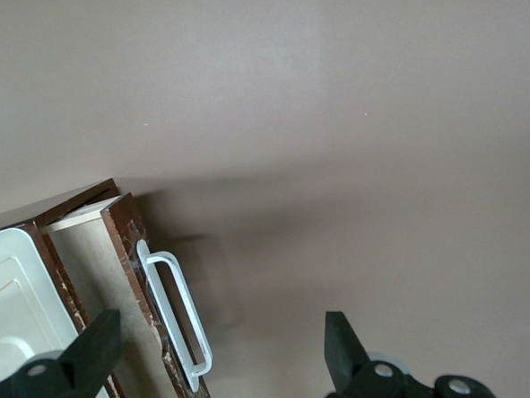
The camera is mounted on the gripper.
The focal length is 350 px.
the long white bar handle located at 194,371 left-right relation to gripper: Left
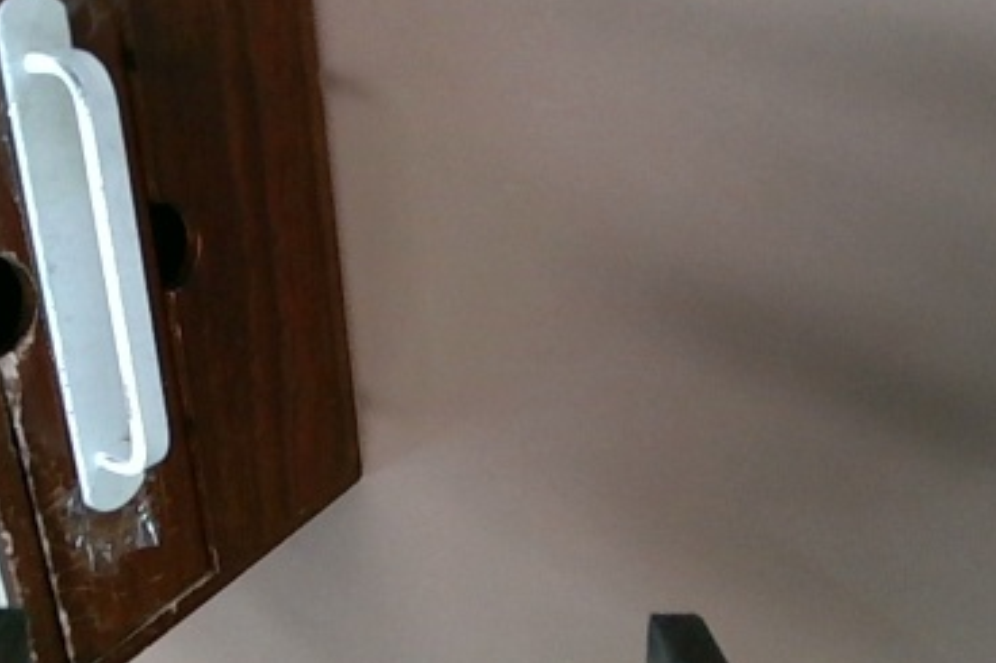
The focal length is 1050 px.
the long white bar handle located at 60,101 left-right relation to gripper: Left
